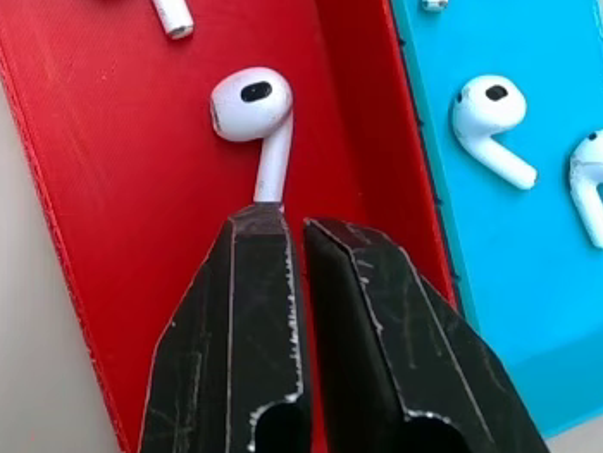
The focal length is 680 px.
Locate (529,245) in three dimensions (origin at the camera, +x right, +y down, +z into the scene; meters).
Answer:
(0.058, 0.005, 0.180)

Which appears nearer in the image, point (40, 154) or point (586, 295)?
point (40, 154)

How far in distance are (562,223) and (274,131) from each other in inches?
3.29

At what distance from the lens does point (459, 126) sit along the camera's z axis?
164 mm

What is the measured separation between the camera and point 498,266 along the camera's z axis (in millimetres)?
177

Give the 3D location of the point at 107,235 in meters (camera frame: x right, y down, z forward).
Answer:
(-0.041, 0.002, 0.143)

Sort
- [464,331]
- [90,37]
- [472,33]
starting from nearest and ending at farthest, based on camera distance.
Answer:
[464,331]
[90,37]
[472,33]

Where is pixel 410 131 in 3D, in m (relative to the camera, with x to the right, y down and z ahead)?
(0.021, -0.019, 0.136)

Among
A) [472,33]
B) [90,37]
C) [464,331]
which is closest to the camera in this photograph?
[464,331]

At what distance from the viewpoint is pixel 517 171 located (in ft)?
0.560

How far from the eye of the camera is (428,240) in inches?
5.63

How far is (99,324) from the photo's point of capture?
5.71 inches

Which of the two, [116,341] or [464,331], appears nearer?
[464,331]

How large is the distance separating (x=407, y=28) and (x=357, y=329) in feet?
0.253

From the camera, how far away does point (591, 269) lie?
7.37 inches

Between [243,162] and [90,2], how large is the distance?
0.047m

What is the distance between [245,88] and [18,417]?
0.085 meters

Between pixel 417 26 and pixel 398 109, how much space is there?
3.6cm

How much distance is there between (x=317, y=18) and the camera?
0.152 metres

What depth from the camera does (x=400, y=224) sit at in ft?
0.494

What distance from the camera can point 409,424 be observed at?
0.064m

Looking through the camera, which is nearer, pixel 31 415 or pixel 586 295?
pixel 31 415
